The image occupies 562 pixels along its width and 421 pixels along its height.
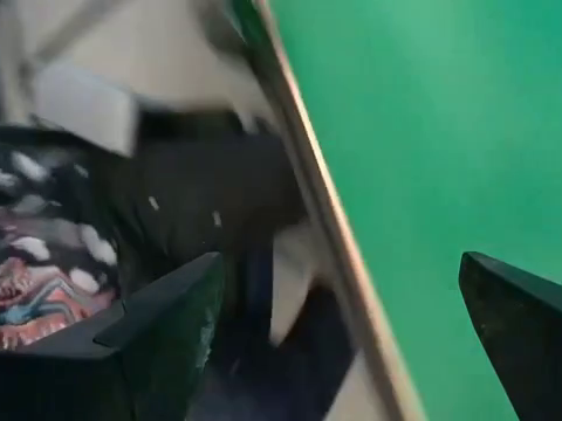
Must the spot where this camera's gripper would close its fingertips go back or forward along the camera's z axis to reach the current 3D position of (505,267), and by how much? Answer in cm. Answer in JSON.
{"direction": "back", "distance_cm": 2.0}

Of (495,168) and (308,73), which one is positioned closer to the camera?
(495,168)

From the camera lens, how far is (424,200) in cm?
23.8

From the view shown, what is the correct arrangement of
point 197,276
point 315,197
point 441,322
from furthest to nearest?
point 315,197 > point 441,322 > point 197,276

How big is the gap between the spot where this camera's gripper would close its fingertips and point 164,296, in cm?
5.2

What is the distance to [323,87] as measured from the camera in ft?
0.90

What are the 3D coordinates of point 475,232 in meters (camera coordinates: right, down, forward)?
(0.120, 0.013, 0.223)

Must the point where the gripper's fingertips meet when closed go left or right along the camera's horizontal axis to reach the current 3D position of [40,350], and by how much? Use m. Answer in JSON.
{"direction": "left", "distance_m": 0.057}

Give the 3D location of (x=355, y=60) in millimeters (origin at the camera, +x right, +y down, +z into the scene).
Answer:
(52, -104, 260)

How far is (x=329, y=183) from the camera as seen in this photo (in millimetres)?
272

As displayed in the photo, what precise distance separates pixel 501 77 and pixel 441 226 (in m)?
0.10

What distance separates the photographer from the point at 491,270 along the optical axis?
0.09m

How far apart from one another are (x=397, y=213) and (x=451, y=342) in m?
0.09

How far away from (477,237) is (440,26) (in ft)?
0.44

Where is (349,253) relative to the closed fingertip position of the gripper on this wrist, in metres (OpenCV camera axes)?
(0.028, 0.011, 0.157)

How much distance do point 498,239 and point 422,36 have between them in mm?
136

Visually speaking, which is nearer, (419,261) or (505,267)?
(505,267)

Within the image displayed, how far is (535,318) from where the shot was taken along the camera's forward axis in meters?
0.07

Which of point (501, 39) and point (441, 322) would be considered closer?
point (501, 39)

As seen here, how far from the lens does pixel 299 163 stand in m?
0.28

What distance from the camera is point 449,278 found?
0.23m

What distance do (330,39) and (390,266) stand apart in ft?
0.54

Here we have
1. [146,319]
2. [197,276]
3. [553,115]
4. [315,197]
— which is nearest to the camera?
[146,319]

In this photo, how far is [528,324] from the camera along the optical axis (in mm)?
74

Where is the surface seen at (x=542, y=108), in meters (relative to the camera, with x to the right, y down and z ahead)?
(0.148, -0.058, 0.201)

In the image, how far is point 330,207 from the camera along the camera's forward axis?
10.67 inches

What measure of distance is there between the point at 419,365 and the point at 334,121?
17.8cm
